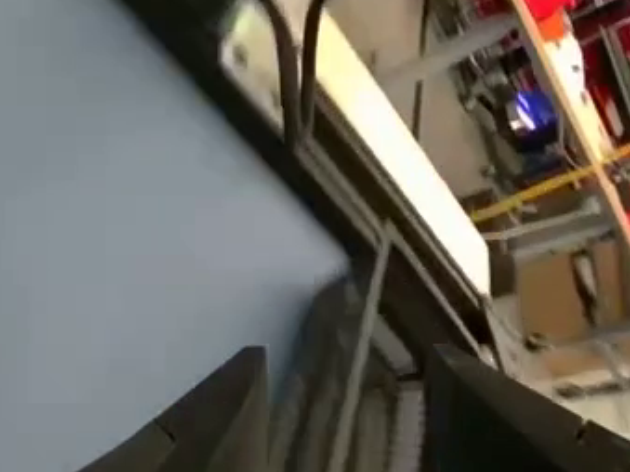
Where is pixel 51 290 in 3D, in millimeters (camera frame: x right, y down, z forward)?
(-87, 18, 194)

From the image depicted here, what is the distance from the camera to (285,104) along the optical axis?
0.32 metres

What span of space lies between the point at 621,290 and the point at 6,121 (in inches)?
131.92

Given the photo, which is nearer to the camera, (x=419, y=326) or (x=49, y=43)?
(x=49, y=43)

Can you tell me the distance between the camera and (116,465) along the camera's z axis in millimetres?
61

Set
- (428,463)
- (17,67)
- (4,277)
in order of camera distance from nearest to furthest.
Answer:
(4,277)
(17,67)
(428,463)

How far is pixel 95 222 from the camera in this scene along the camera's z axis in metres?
0.22

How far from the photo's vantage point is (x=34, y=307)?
0.616 ft

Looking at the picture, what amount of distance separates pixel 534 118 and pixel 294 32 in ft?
10.64

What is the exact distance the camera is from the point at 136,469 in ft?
0.20

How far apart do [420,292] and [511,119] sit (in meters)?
3.27

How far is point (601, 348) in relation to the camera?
10.610 ft

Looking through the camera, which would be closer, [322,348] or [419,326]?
[322,348]

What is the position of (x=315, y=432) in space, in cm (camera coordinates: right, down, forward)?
(0.0, 7.6, 23.0)

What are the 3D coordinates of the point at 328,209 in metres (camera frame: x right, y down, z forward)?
(0.007, -0.015, 0.343)

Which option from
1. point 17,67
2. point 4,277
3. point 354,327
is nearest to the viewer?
point 4,277

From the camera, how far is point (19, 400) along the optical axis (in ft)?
0.57

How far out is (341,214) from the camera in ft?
1.13

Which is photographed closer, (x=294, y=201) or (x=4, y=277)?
(x=4, y=277)

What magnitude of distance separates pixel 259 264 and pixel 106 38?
120 millimetres

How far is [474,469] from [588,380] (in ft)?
12.45

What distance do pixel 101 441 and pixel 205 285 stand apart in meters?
0.08

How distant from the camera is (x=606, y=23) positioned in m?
3.50
